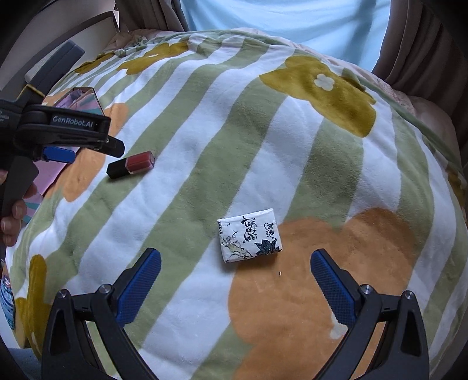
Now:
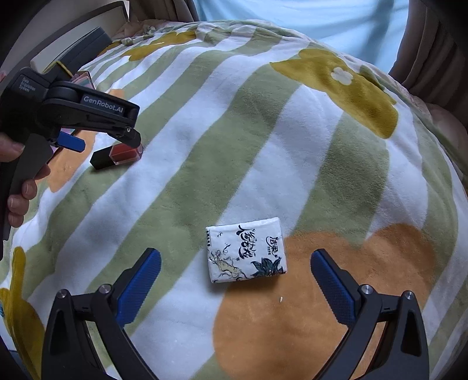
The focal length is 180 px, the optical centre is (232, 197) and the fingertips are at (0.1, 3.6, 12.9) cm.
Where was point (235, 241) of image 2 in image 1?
[241, 228]
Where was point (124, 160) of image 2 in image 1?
[138, 170]
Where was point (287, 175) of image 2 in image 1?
[278, 175]
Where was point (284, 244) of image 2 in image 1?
[278, 229]
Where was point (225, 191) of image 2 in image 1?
[229, 190]
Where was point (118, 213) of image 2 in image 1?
[140, 214]
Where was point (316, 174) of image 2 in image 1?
[301, 173]
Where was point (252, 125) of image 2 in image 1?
[247, 135]
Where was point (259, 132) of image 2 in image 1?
[253, 141]
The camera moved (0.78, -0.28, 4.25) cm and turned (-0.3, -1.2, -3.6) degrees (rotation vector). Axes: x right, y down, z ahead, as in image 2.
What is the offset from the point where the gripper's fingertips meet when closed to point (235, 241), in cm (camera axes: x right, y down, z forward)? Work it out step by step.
Same point in image 1: (241, 228)
Lens distortion: small
Corrected for the turn = (241, 228) rotated by (0.3, 1.2, 3.6) degrees = (243, 228)
Shift in y = 228 - 241 = -13 px
Pixels from centre = 228 - 197 = 31 px
Depth = (focal length · move down - pixels from centre · move ahead) / shift = (180 · (-0.28) - 31 · 4.25) / (-13) = (-50.4 - 131.75) / (-13) = -182.15 / (-13) = 14.0 cm
Right of the camera = (x - centre x) · depth / focal length = (235 - 232) · 14.0 / 180 = 0.2 cm
Down from the camera = (y - centre y) · depth / focal length = (241 - 197) · 14.0 / 180 = 3.4 cm
Offset = (right, down, depth) - fingertips = (0.2, 3.4, 14.0) - (0.1, 3.6, 12.9) = (0.1, -0.2, 1.1) cm
Between the fingers? maybe
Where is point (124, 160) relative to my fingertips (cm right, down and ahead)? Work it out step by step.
Same point in image 1: (138, 170)
Lens distortion: too large to triangulate
Depth by eye ≈ 18.6 cm
Right of the camera ≈ -13.1 cm
Down from the camera ≈ -4.5 cm
Offset = (right, down, depth) - fingertips = (-13.1, -4.5, 18.6) - (0.1, 3.6, 12.9) = (-13.2, -8.1, 5.7) cm
Between the fingers? no
